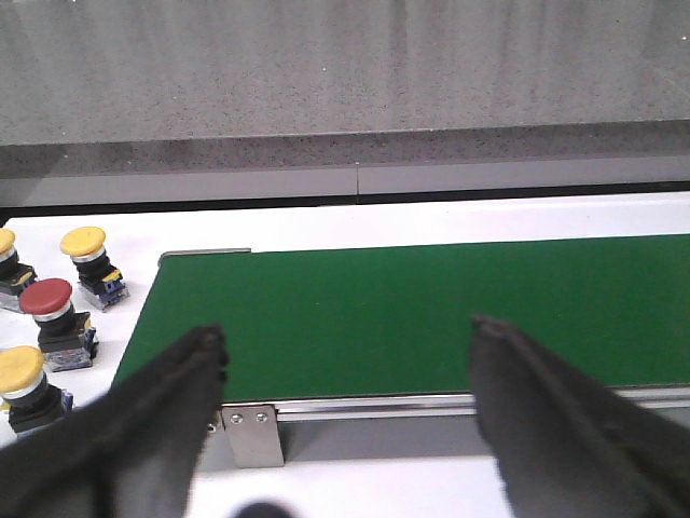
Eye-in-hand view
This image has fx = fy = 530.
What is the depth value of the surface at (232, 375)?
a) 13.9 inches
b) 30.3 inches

a

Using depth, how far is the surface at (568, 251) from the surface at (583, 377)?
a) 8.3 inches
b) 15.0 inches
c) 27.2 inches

b

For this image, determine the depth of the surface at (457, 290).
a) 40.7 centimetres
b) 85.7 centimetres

a

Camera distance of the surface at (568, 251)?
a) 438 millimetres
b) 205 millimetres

a

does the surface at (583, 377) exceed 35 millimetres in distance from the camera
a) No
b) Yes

b

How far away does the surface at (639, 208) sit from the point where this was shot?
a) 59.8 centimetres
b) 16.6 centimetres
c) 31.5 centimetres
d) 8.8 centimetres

a

